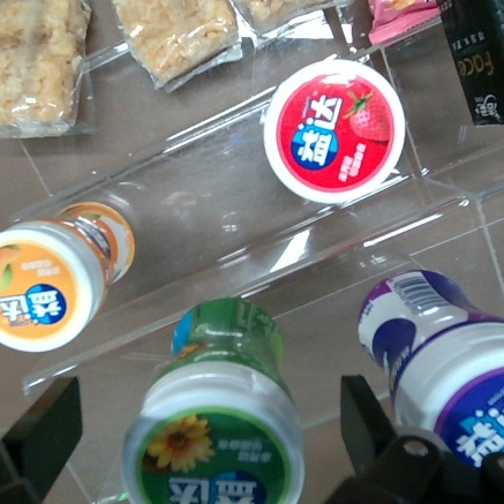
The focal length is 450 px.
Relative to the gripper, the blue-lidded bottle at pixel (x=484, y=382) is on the right.
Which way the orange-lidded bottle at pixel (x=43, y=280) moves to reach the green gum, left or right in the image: right.
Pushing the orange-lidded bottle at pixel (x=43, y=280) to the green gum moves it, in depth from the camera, closer
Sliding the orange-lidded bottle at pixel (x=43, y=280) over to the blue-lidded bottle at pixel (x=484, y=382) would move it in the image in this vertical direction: down.
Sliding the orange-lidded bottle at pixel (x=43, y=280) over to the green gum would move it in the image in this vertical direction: down.
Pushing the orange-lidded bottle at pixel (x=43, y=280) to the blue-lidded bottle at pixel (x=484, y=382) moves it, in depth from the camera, closer
